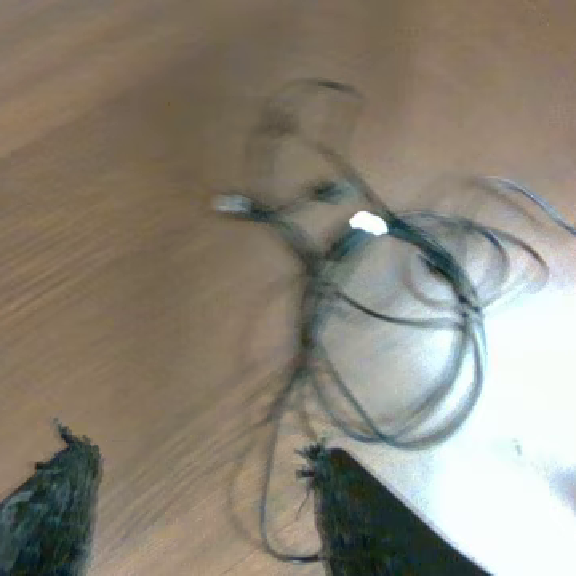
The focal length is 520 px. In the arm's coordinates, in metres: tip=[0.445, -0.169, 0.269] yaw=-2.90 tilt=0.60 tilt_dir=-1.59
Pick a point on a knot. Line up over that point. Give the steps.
Knot: at (314, 301)
Spot straight below the gripper: (145, 381)
Gap right in the image: about 0.126 m
Gap up in the image: about 0.061 m
Image right, in the arm's axes = (cos(yaw), sin(yaw)) = (cos(-2.90), sin(-2.90)) = (-0.971, -0.239)
Image up, in the arm's axes = (-sin(yaw), cos(yaw)) = (0.239, -0.971)
Move = gap right * image right + gap up * image up = 0.126 * (-0.971, -0.239) + 0.061 * (0.239, -0.971) = (-0.108, -0.089) m
Target = tip + move = (0.445, -0.169) + (-0.108, -0.089) = (0.337, -0.258) m
Distance to move = sqrt((-0.108)^2 + (-0.089)^2) = 0.140 m
Lined up already (within 0.02 m)? 0.140 >= 0.02, so no
